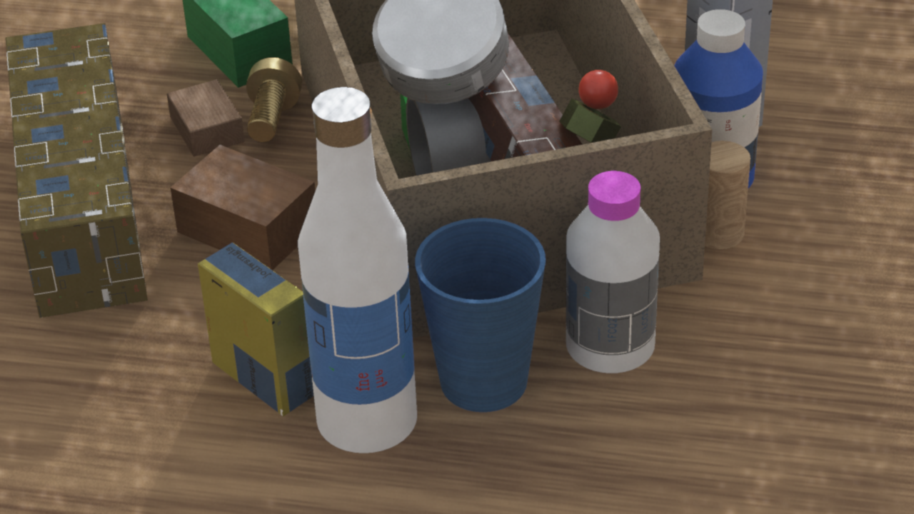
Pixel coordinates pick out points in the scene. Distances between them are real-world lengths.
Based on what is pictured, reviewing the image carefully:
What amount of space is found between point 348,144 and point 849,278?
39.1 cm

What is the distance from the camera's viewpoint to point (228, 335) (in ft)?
4.001

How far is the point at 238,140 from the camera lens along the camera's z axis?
142.1 centimetres

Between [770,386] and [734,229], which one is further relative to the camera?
[734,229]

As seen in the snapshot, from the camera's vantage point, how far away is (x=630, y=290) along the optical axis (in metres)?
1.197

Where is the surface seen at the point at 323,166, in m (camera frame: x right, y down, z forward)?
(-0.070, -0.048, 1.080)

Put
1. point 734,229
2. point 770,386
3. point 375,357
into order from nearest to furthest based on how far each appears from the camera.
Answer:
point 375,357, point 770,386, point 734,229

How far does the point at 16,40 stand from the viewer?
1.402 m

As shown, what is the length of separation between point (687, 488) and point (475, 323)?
0.506 ft

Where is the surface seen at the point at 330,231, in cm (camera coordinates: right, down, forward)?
(-6.8, -1.4, 109.7)

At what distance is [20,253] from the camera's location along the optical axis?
1340mm

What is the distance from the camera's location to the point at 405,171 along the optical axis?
4.557 feet

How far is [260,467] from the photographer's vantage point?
3.898ft

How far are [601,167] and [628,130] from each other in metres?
0.161

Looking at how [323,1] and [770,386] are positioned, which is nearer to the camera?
[770,386]

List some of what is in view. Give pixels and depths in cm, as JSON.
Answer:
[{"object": "block", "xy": [206, 117], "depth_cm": 141.1}, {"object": "box", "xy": [257, 328], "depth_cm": 118.5}]

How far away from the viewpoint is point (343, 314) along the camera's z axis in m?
1.123

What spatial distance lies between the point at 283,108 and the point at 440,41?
0.193m
